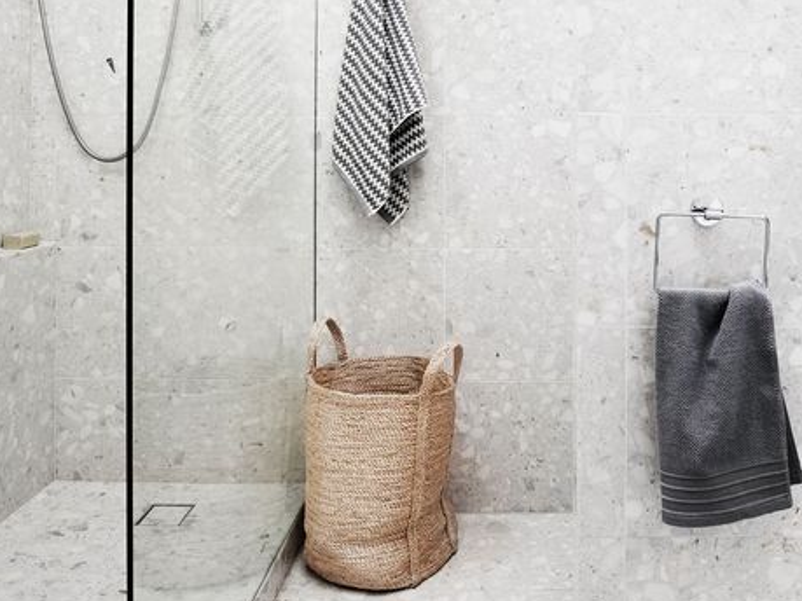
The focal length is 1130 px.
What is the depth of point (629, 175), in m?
2.098
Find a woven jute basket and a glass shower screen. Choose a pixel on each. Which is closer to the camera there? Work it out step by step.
Woven jute basket: pixel (380, 467), depth: about 261.7 cm
Glass shower screen: pixel (214, 186), depth: about 218.0 cm
Comparison: 218.0 < 261.7
Answer: glass shower screen
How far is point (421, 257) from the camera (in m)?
3.027
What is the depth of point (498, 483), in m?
3.081
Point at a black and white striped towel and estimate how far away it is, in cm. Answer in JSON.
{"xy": [380, 81], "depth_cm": 288.1}
